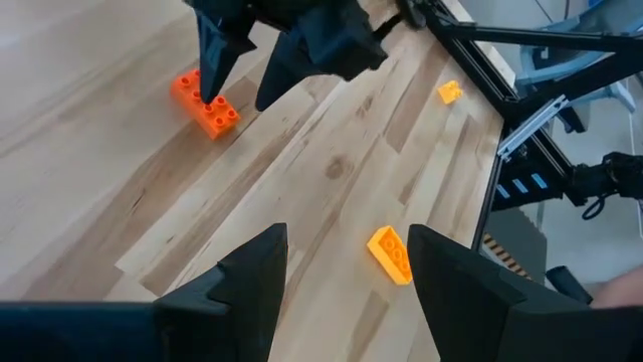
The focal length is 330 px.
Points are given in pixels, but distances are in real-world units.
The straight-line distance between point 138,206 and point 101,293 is 7.1 cm.
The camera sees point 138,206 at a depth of 27.4 cm.
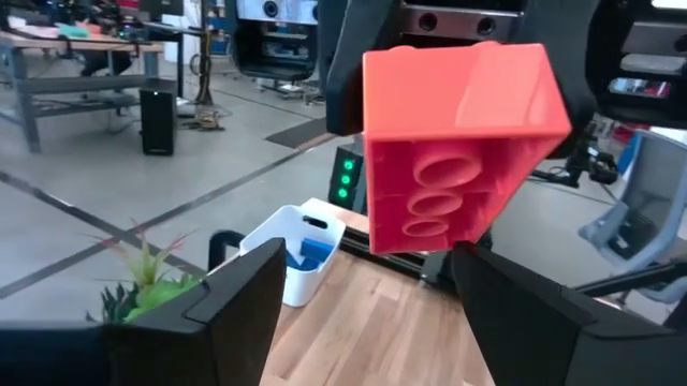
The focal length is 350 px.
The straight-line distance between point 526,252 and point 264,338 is 289.2 cm.
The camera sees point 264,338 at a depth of 8.5 cm.
